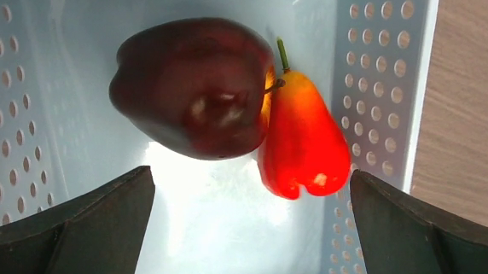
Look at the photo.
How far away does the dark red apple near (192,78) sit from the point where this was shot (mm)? ~151 mm.
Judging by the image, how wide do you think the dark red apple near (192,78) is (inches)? ~3 in.
